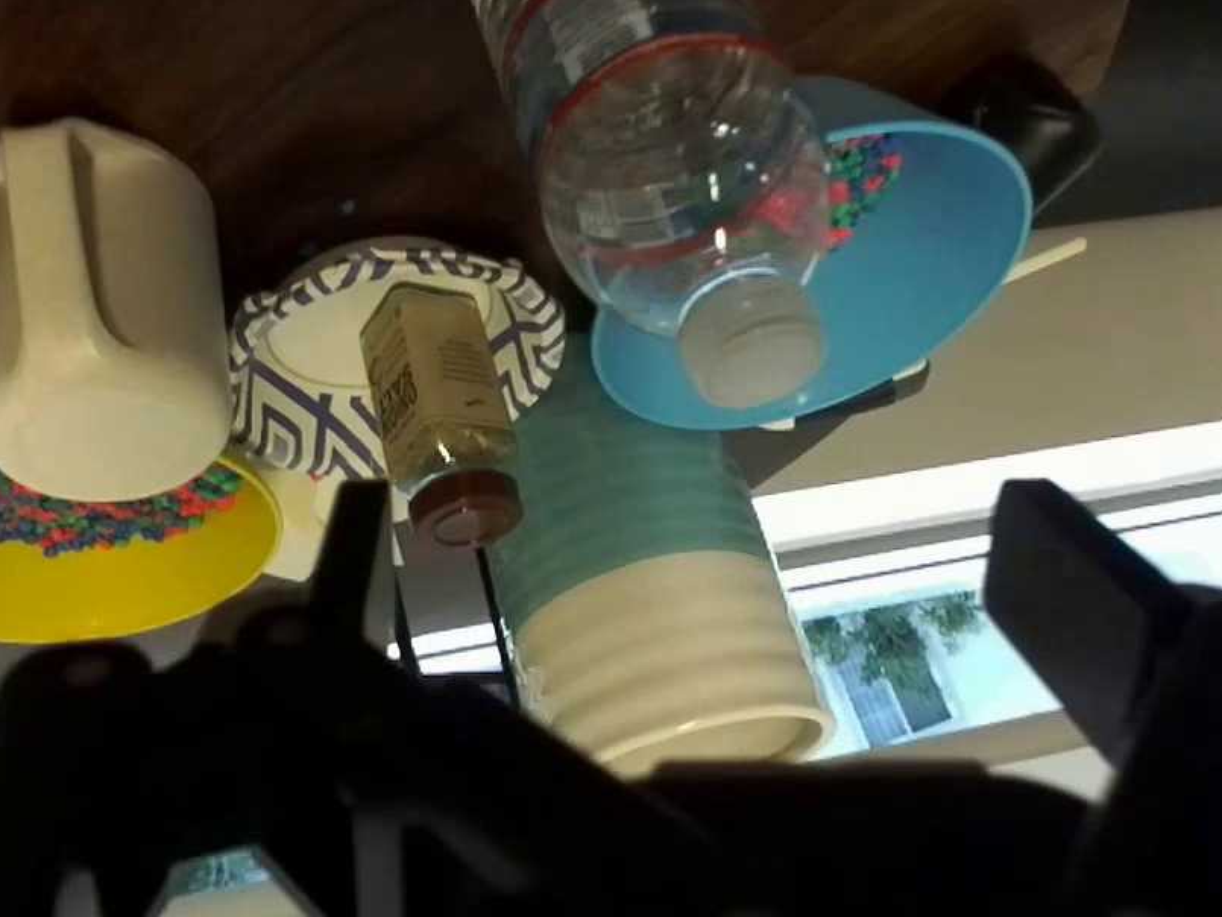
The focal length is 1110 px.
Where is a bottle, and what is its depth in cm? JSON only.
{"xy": [655, 113], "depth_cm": 24.7}
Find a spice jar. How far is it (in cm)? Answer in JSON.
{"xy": [444, 407], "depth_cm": 41.5}
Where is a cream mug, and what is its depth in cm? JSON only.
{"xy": [99, 310], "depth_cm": 34.5}
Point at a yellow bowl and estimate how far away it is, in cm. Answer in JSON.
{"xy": [53, 567], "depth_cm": 53.5}
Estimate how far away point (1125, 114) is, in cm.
114.1
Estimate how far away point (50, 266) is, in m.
0.337
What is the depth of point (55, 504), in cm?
51.4
